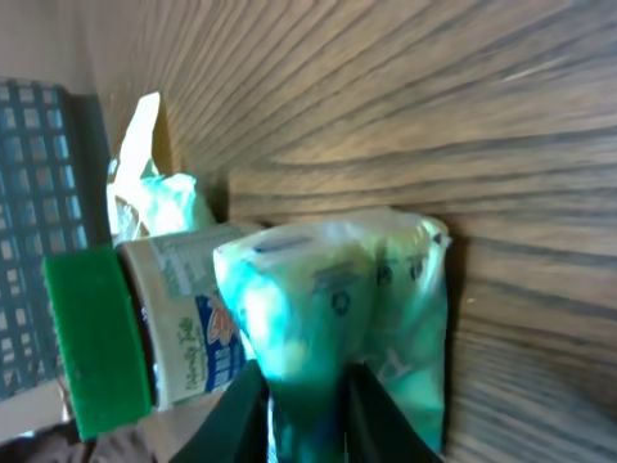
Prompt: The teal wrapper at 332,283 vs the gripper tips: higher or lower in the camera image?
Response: higher

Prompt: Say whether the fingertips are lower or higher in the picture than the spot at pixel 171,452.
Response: higher

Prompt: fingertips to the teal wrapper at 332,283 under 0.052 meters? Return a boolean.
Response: true

